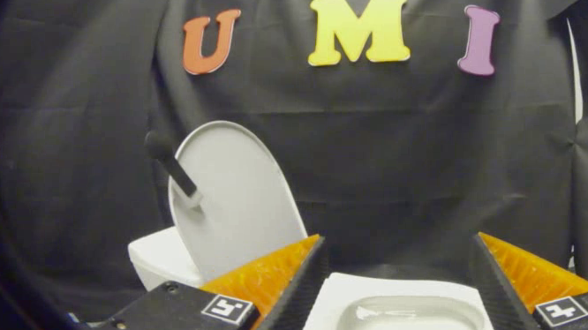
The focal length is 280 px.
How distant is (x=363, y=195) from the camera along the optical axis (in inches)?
44.69

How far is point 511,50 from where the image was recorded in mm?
735

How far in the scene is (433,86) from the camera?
0.907m

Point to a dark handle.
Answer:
(171, 163)

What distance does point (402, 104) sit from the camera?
3.187 ft

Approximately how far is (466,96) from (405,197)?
518 millimetres

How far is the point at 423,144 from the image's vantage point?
3.229 ft

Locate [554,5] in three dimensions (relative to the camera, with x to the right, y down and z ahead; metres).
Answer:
(0.846, -0.643, 0.513)

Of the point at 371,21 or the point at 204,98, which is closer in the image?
the point at 371,21

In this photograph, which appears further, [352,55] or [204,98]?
[204,98]

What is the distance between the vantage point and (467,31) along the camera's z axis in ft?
2.597

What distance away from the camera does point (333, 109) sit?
108.3 cm

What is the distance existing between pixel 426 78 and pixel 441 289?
82.0 centimetres

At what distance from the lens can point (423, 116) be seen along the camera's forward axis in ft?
3.132

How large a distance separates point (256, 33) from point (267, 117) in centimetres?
44.1

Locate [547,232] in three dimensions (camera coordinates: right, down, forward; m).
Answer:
(0.963, 0.374, 0.779)

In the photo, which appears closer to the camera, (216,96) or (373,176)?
(373,176)

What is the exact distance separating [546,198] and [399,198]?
603 mm
